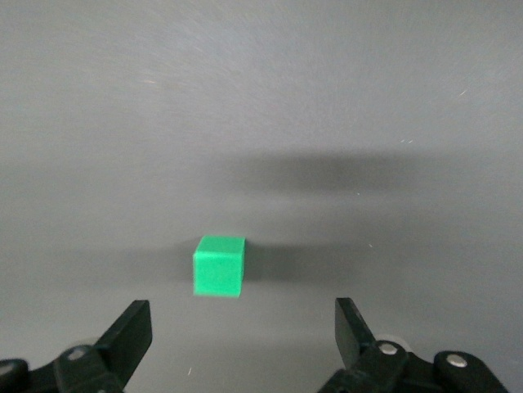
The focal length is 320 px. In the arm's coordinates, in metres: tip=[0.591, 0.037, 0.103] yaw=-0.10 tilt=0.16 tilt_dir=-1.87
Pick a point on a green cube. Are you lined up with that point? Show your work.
Green cube: pixel (220, 267)
Where the gripper would land: (255, 244)
Error right in the picture: about -0.024 m
Error up in the picture: about -0.003 m
Picture right, in the arm's axes = (cos(yaw), sin(yaw)) = (cos(-0.10), sin(-0.10)) = (0.995, -0.100)
Picture up, in the arm's axes = (-sin(yaw), cos(yaw)) = (0.100, 0.995)
Move = error right * picture right + error up * picture up = -0.024 * (0.995, -0.100) + (-0.003) * (0.100, 0.995) = (-0.024, -0.001) m
Goal = tip + move = (0.591, 0.037) + (-0.024, -0.001) = (0.567, 0.036) m
Distance to move = sqrt((-0.024)^2 + (-0.001)^2) = 0.024 m
Lined up (within 0.02 m)? 0.024 >= 0.02, so no
